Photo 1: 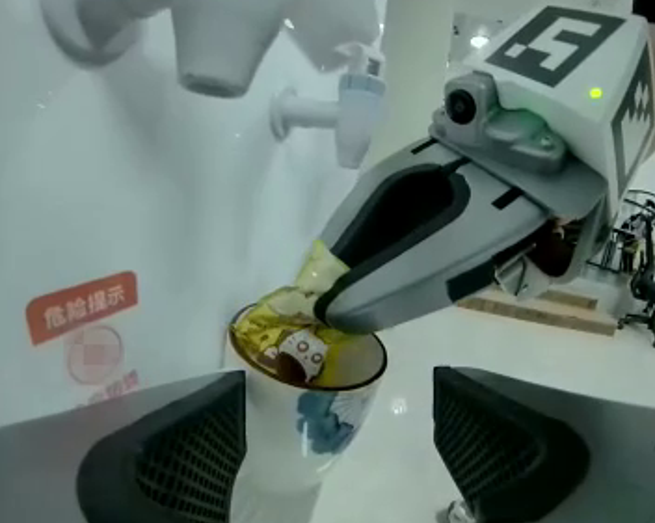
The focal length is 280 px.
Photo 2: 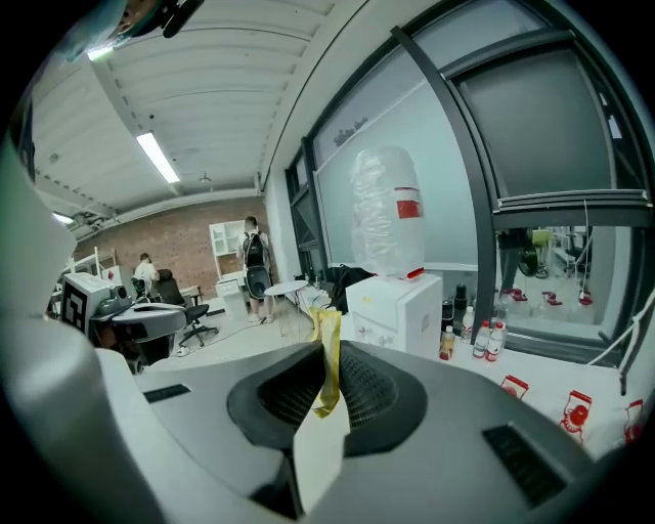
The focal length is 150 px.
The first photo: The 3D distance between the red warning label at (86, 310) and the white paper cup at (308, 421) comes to 8 cm.
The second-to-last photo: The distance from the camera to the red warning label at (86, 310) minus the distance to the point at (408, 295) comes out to -5 cm.
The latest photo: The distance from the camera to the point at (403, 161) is 45 cm.
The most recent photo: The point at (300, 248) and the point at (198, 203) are 281 cm apart.
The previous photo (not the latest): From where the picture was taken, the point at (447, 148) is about 14 cm away.
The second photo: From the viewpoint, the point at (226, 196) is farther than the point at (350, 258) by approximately 128 cm.
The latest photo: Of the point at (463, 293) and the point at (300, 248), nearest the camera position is the point at (463, 293).
